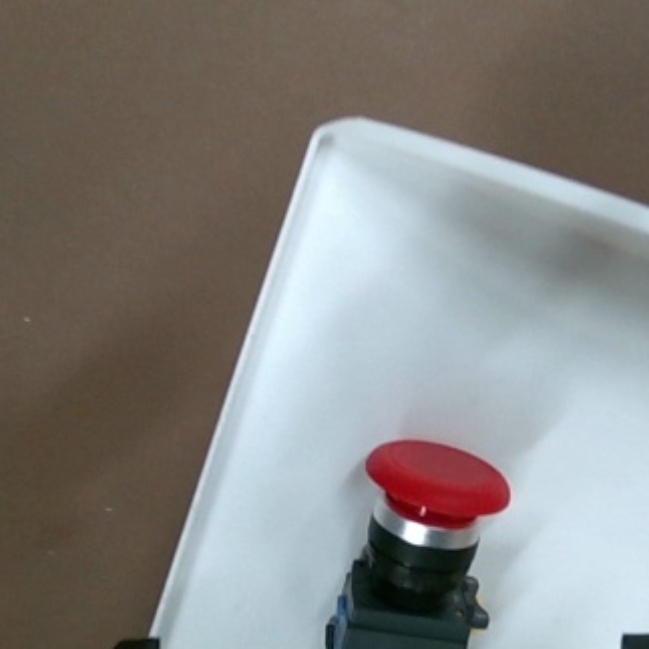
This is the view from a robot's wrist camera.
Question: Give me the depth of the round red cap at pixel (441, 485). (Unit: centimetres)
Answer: 20.3 centimetres

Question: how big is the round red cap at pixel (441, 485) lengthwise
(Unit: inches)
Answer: 1.5 inches

